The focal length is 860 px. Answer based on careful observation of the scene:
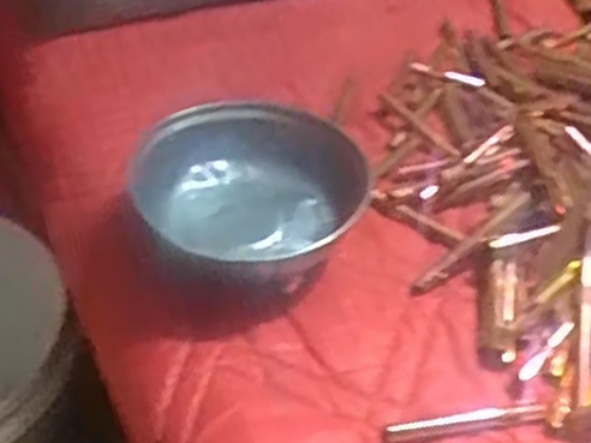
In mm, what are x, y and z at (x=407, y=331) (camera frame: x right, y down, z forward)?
(66, 65, 505)

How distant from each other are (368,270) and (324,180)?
0.067m

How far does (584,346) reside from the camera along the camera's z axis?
0.480 meters

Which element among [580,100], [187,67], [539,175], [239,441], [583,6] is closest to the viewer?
[239,441]

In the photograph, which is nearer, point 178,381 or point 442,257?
point 178,381

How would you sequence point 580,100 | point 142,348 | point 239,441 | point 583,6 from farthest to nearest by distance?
point 583,6 → point 580,100 → point 142,348 → point 239,441

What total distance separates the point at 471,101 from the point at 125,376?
0.341 meters

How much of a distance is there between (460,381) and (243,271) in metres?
0.137

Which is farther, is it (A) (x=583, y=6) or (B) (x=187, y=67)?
(B) (x=187, y=67)

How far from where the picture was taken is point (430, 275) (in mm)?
522

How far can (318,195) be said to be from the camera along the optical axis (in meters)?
0.555

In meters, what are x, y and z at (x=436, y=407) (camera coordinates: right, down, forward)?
(0.077, 0.102, 0.468)

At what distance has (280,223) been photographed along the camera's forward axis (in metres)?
0.550

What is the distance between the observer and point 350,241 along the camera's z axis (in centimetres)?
54.7

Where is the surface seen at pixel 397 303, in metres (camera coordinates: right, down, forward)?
(0.061, 0.049, 0.517)

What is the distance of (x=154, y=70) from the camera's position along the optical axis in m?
0.868

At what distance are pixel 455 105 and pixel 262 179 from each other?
184mm

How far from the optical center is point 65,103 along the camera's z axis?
880 mm

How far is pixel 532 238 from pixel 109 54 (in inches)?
18.15

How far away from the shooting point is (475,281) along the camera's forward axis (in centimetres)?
51.9

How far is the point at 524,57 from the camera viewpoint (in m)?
0.711

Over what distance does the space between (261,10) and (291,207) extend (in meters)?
0.319

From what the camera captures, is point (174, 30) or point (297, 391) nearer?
point (297, 391)
